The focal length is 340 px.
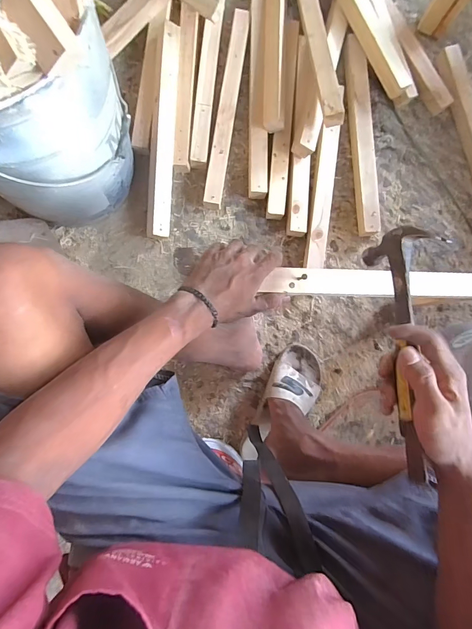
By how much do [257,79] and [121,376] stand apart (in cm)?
69.4

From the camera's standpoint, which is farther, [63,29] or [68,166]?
[68,166]

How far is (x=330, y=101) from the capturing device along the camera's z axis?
655 millimetres

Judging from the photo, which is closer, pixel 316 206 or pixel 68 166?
pixel 68 166

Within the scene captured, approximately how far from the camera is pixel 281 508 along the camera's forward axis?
0.42 metres

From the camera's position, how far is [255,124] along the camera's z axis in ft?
2.38

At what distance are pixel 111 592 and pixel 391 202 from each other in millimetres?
822

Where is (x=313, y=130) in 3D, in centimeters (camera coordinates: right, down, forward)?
(15.7, -37.4, 69.9)

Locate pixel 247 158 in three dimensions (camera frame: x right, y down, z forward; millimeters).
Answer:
(26, -344, 757)

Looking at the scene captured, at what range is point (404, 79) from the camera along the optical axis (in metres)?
0.72

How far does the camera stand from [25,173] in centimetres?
47.8

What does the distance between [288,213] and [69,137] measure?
0.42 metres

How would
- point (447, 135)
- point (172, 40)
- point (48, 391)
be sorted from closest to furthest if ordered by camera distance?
point (48, 391)
point (172, 40)
point (447, 135)

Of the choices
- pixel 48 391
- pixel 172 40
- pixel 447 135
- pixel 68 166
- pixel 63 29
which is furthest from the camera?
pixel 447 135

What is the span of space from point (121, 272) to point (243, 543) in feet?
1.81

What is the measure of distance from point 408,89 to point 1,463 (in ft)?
3.11

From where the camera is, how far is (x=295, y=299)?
0.74 m

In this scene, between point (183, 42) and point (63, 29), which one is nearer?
point (63, 29)

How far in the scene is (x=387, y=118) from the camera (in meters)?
0.77

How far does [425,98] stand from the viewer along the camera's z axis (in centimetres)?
76.8

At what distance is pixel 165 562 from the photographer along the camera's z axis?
0.28 metres

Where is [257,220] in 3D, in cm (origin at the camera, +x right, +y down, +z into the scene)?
(4.7, -20.4, 74.7)

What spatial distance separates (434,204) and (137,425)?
2.531ft
